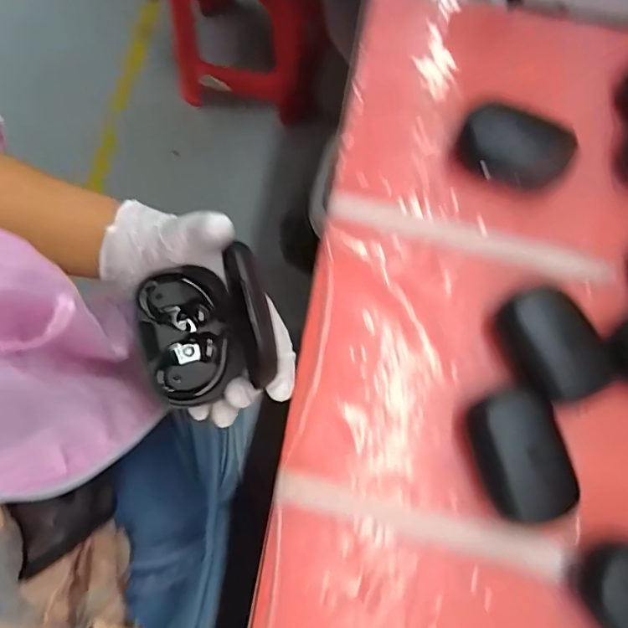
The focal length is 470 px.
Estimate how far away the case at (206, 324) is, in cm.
28.3
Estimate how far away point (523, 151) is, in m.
0.341
